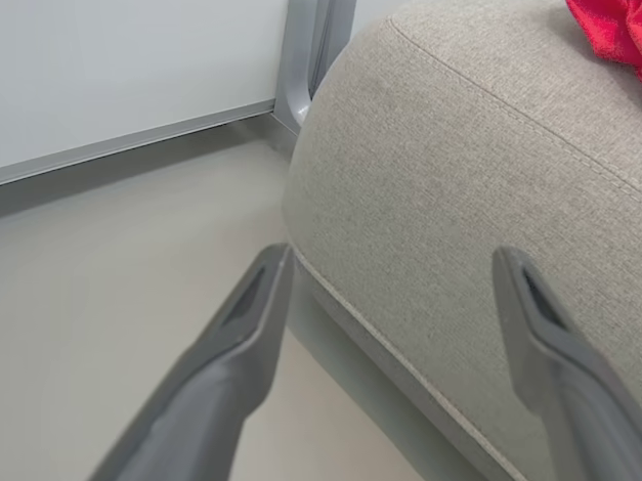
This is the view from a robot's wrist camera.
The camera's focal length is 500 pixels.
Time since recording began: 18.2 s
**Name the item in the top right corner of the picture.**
A red cloth

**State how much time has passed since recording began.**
18.2 s have passed since recording began.

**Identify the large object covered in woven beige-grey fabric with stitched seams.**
It is a padded seat, such as a sofa or ottoman.

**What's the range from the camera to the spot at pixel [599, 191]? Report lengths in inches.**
About 10.3 inches.

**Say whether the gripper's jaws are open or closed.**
Open

